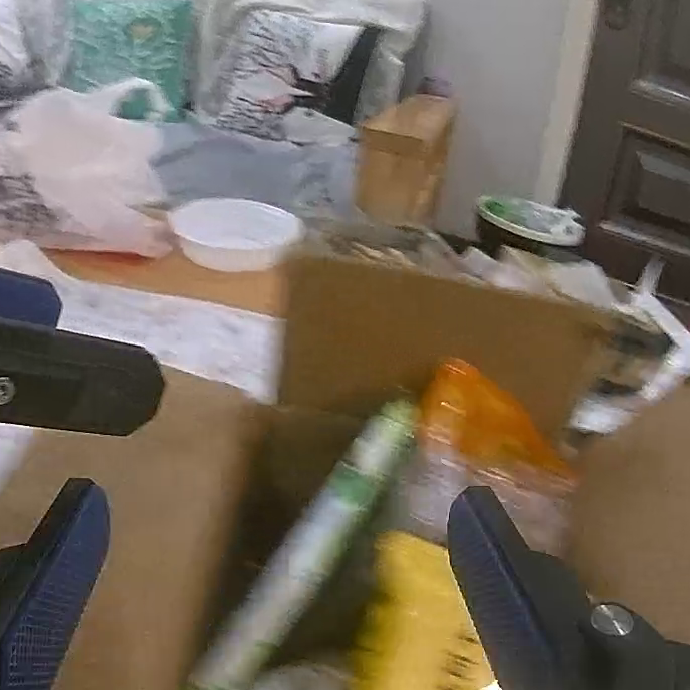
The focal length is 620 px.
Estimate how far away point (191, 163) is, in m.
1.393
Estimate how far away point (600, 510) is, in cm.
20.2
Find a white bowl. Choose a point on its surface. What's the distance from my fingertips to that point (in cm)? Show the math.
Where the fingertips would meet: at (277, 504), depth ≈ 12.9 cm
White bowl: at (220, 233), depth ≈ 63.2 cm
Ahead = object depth - fingertip depth = 63.2 - 12.9 = 50.3 cm
Right of the fingertips ≈ -5.4 cm
Down from the fingertips ≈ -14.1 cm
Distance = sqrt(ahead^2 + right^2 + down^2) = sqrt(50.3^2 + (-5.4)^2 + (-14.1)^2) = 52.5 cm
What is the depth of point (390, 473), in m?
0.210
